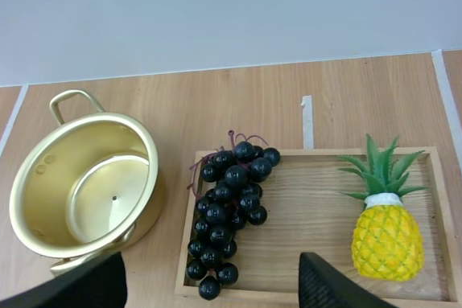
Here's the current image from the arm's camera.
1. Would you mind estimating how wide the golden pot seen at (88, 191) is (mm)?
160
